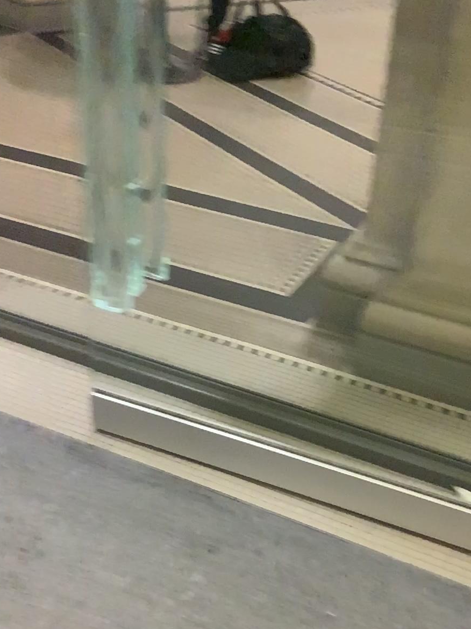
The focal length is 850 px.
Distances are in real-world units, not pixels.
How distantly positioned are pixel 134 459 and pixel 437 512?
27.4 inches

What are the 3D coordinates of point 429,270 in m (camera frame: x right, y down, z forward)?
(0.51, -0.11, 2.22)

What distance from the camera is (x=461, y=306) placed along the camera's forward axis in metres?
2.19

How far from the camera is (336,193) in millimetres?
3467

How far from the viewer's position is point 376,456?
199cm

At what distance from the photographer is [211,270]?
291 cm

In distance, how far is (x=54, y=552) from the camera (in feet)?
5.70

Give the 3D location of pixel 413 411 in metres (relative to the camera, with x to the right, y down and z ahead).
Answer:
(0.47, 0.26, 2.23)

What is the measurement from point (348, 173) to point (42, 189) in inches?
49.6

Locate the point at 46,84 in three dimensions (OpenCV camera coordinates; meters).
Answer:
(-0.98, -1.19, 4.51)

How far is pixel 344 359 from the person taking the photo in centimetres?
239

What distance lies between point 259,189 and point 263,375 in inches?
51.5

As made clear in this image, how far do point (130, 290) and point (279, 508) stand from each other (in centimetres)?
61

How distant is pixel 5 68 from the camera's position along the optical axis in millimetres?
4719

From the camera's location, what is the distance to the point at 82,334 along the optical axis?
7.95 feet

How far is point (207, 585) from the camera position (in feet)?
5.52

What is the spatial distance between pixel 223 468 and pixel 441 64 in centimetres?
105
